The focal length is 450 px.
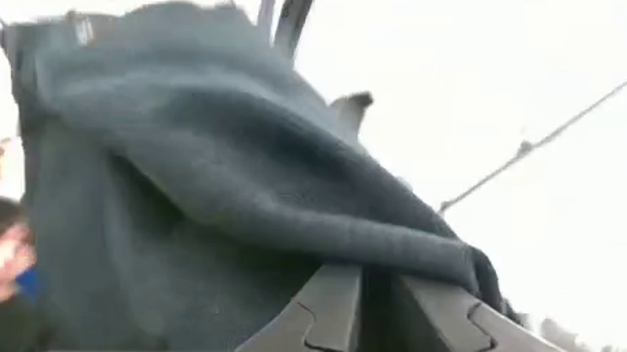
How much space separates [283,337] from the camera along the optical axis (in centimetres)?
6.2

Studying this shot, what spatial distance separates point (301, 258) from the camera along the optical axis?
0.10 m

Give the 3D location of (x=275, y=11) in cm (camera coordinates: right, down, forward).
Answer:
(-4.8, -20.9, 57.3)

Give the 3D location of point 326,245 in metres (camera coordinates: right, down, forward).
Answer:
(0.003, 0.015, 0.095)

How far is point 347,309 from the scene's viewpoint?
70 mm

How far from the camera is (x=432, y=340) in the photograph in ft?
0.22

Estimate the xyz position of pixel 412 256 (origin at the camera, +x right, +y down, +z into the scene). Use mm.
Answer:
(21, 17, 91)

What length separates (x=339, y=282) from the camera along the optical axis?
0.08 m

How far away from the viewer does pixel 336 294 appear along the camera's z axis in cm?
7.6

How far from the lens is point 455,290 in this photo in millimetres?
79

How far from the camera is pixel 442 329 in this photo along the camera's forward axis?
0.216 feet

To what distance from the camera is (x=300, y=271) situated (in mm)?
104
